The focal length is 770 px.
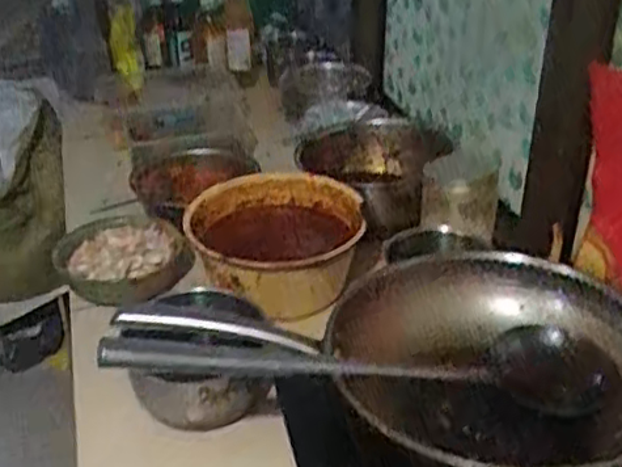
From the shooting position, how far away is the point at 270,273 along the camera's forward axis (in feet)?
3.29

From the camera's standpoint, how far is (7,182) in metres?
1.98

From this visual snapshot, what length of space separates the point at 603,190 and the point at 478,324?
9.84 inches

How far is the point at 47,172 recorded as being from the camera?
2039mm

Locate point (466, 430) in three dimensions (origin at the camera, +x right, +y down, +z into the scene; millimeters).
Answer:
(163, 207, 822)

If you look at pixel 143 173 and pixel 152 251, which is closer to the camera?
pixel 152 251

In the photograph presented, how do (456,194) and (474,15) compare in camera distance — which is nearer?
(456,194)

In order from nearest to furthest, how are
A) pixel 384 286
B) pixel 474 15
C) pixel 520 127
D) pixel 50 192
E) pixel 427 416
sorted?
1. pixel 427 416
2. pixel 384 286
3. pixel 520 127
4. pixel 474 15
5. pixel 50 192

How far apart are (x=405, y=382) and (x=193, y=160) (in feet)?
2.28

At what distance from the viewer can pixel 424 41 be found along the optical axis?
60.24 inches

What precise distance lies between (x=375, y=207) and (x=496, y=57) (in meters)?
0.35

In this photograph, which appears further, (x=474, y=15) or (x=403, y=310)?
(x=474, y=15)

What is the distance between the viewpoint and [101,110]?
5.680 ft

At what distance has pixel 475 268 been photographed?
0.91m

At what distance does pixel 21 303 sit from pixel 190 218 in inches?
43.80

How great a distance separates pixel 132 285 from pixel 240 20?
4.114 feet

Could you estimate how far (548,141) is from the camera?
3.464ft

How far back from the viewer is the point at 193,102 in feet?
5.05

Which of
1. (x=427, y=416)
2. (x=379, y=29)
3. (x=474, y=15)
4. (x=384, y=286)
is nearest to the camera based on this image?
(x=427, y=416)

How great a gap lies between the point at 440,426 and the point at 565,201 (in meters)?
0.41

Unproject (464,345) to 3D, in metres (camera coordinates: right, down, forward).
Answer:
(0.178, 0.130, 0.909)

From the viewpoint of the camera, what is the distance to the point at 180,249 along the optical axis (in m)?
1.09

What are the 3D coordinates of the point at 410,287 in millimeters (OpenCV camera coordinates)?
(115, 63, 900)
